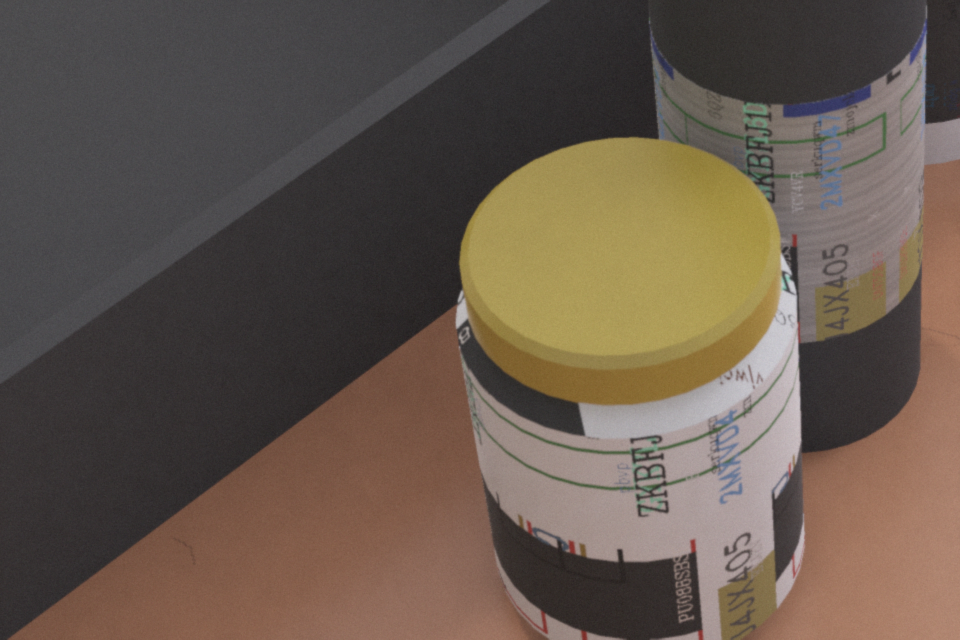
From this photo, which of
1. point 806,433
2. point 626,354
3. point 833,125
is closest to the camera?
point 626,354

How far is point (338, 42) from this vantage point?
76.0cm

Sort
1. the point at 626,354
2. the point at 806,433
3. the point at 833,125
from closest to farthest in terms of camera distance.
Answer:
the point at 626,354, the point at 833,125, the point at 806,433

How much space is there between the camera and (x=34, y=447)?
1.979ft

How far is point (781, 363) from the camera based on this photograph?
0.551 metres

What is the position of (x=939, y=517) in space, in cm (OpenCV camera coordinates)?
(10.8, 4.6, 62.5)

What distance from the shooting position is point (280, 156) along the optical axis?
73.0 cm

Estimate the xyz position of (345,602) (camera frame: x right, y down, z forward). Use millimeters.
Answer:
(-32, 67, 628)

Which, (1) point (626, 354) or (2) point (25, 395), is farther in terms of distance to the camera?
(2) point (25, 395)

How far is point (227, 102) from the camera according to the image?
0.748 m

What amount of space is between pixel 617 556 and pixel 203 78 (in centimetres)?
24.6

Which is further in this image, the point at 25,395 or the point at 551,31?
the point at 551,31

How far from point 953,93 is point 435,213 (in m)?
0.139

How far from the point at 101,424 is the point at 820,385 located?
168 mm

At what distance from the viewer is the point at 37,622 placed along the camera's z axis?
0.634 meters

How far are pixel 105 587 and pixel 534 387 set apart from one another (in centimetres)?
14.9

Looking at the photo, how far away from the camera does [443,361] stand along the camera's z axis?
0.676 meters

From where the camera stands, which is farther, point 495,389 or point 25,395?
point 25,395

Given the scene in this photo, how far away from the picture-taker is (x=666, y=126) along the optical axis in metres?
0.590

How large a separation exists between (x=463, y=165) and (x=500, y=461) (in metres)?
0.115

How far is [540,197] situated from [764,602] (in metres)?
0.110

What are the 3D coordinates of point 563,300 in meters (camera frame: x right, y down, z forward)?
(0.017, -0.004, 0.541)

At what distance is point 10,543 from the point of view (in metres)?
0.614
